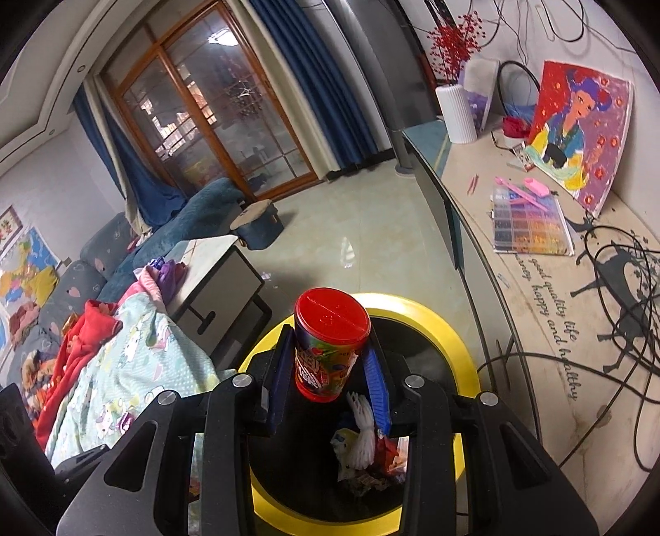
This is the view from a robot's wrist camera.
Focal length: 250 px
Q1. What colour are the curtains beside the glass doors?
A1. Dark blue, with cream beside them

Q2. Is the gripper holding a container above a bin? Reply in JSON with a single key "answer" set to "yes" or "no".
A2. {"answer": "yes"}

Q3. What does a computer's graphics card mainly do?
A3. It processes and renders the images shown on the screen.

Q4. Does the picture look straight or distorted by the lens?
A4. Distorted, with a wide-angle look

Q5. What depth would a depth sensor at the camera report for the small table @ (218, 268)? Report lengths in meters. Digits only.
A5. 0.88

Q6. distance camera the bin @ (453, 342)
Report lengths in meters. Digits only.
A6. 0.20

